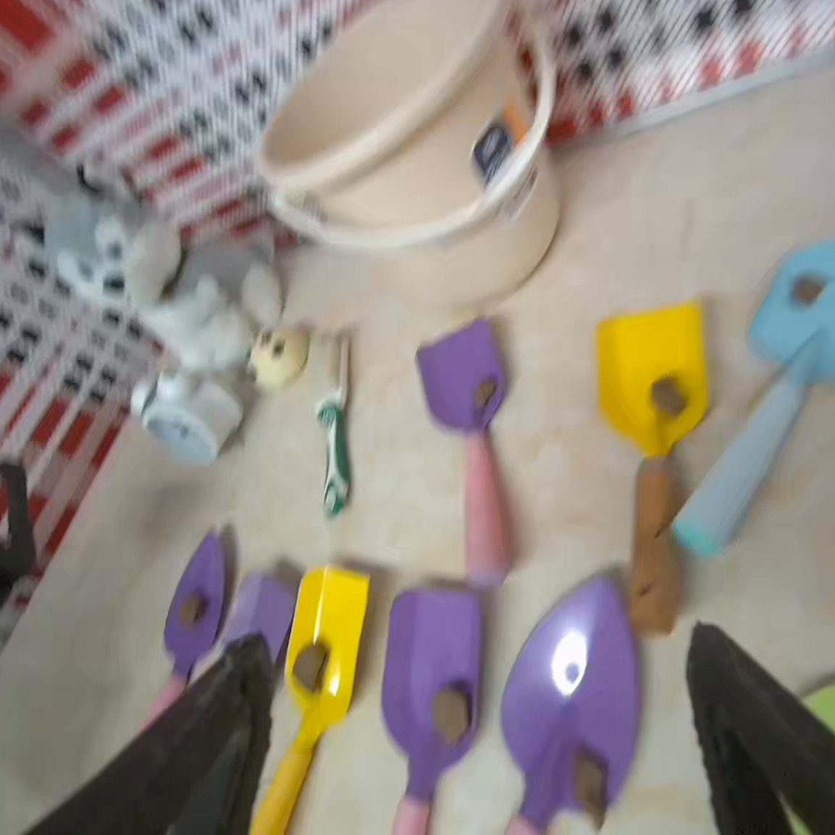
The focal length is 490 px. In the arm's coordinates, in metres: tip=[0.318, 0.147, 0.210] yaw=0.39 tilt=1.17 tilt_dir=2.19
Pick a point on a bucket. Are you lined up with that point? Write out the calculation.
Bucket: pixel (404, 163)
Spot straight below the gripper: (671, 745)
Error right in the picture ≈ -0.069 m
Error up in the picture ≈ 0.278 m
Picture right, in the arm's axes = (cos(yaw), sin(yaw)) = (cos(0.39), sin(0.39)) = (0.925, 0.380)
Picture up, in the arm's axes = (-sin(yaw), cos(yaw)) = (-0.380, 0.925)
Move = error right × picture right + error up × picture up = -0.069 × (0.925, 0.380) + 0.278 × (-0.380, 0.925) = (-0.169, 0.231) m
New position = tip + move = (0.318, 0.147) + (-0.169, 0.231) = (0.149, 0.378) m
Distance to move = √((-0.169)² + 0.231²) = 0.286 m
Lined up (within 0.02 m)? 0.286 ≥ 0.02, so no
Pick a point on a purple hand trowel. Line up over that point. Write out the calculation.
Purple hand trowel: pixel (437, 615)
Spot straight below the gripper: (671, 745)
Error right in the picture ≈ -0.126 m
Error up in the picture ≈ 0.065 m
Picture right, in the arm's axes = (cos(yaw), sin(yaw)) = (cos(0.39), sin(0.39)) = (0.925, 0.380)
Picture up, in the arm's axes = (-sin(yaw), cos(yaw)) = (-0.380, 0.925)
Move = error right × picture right + error up × picture up = -0.126 × (0.925, 0.380) + 0.065 × (-0.380, 0.925) = (-0.141, 0.012) m
New position = tip + move = (0.318, 0.147) + (-0.141, 0.012) = (0.177, 0.159) m
Distance to move = √((-0.141)² + 0.012²) = 0.142 m
Already lined up (within 0.02 m)? 0.142 ≥ 0.02, so no
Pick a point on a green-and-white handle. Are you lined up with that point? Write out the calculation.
Green-and-white handle: pixel (332, 413)
Spot straight below the gripper: (671, 745)
Error right in the picture ≈ -0.253 m
Error up in the picture ≈ 0.249 m
Picture right, in the arm's axes = (cos(yaw), sin(yaw)) = (cos(0.39), sin(0.39)) = (0.925, 0.380)
Picture up, in the arm's axes = (-sin(yaw), cos(yaw)) = (-0.380, 0.925)
Move = error right × picture right + error up × picture up = -0.253 × (0.925, 0.380) + 0.249 × (-0.380, 0.925) = (-0.329, 0.134) m
New position = tip + move = (0.318, 0.147) + (-0.329, 0.134) = (-0.011, 0.281) m
Distance to move = √((-0.329)² + 0.134²) = 0.355 m
Lined up (within 0.02 m)? 0.355 ≥ 0.02, so no
